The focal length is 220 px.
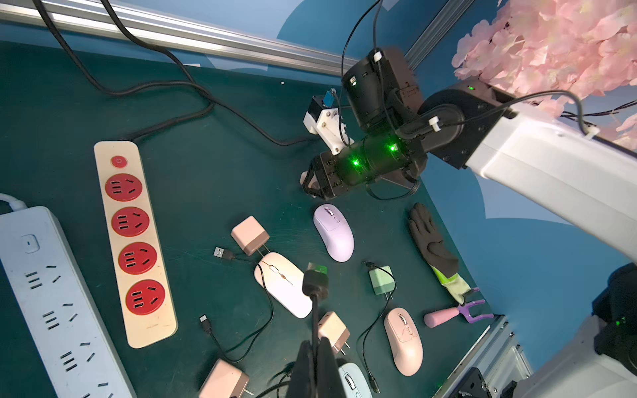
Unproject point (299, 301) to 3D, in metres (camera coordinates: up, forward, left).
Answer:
(-0.122, 0.341, 0.023)

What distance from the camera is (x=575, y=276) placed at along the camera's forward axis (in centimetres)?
49.1

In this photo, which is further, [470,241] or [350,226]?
[470,241]

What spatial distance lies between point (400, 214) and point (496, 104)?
37.7 cm

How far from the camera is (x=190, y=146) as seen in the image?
36.6 cm

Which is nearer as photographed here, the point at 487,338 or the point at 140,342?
the point at 140,342

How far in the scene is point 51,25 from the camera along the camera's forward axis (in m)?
0.268

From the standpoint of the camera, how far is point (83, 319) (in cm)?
22.6

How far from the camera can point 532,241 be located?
534mm

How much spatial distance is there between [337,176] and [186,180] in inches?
9.13

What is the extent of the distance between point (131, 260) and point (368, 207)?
16.67 inches

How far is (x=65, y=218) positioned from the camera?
0.875ft

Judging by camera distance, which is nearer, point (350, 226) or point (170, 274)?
point (170, 274)

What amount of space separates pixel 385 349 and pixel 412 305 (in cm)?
11.4

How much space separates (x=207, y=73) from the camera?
430 millimetres

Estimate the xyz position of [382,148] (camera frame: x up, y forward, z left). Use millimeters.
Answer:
(74, 261, -80)

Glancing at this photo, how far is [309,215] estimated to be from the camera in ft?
1.401

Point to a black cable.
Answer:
[314,317]
